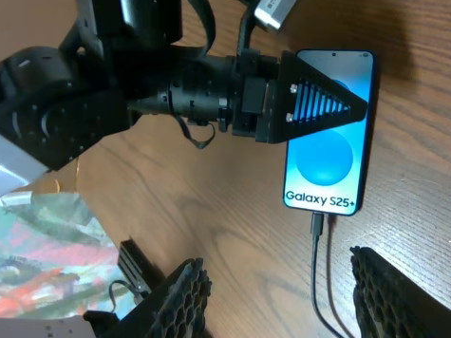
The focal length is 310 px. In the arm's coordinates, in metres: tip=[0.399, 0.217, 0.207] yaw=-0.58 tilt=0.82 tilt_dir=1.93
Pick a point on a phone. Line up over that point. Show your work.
Phone: at (326, 163)
Spot straight below the gripper: (436, 212)
Error right in the image ≈ -0.090 m
Error up in the image ≈ 0.041 m
Image right, in the arm's axes = (cos(yaw), sin(yaw)) = (cos(-0.58), sin(-0.58)) = (0.836, -0.548)
Image up, in the arm's axes = (-sin(yaw), cos(yaw)) = (0.548, 0.836)
Move = error right · image right + error up · image up = -0.090 · (0.836, -0.548) + 0.041 · (0.548, 0.836) = (-0.053, 0.084) m
Goal = tip + move = (0.399, 0.217) + (-0.053, 0.084) = (0.346, 0.301) m
Distance to move = √((-0.053)² + 0.084²) = 0.099 m
Lined up before the move (within 0.02 m)? 0.099 ≥ 0.02, so no
